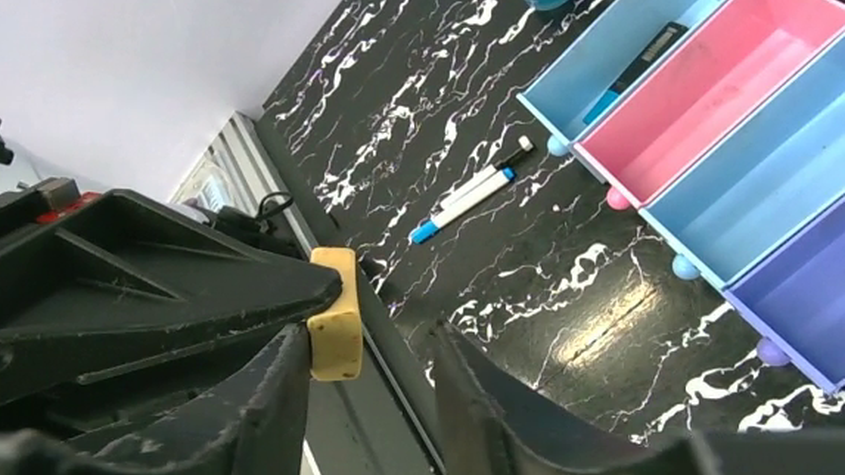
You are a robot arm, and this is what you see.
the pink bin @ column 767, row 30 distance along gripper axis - 12.7 in
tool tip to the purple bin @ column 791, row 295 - 14.4 in
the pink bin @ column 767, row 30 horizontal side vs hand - right
